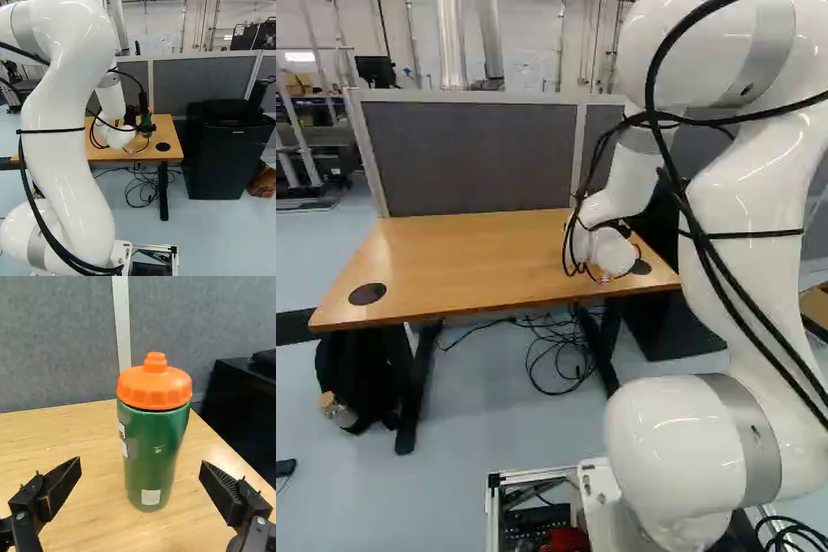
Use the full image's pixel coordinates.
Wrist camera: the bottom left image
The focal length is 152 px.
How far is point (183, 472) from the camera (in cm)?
28.4
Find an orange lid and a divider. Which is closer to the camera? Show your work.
Orange lid: pixel (154, 390), depth ≈ 11.1 cm
Divider: pixel (20, 339), depth ≈ 38.2 cm
Compare the depths: 11.1 < 38.2
Answer: orange lid
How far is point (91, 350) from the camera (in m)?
0.448
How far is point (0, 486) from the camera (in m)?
0.260
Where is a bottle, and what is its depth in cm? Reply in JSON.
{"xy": [152, 446], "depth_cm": 13.9}
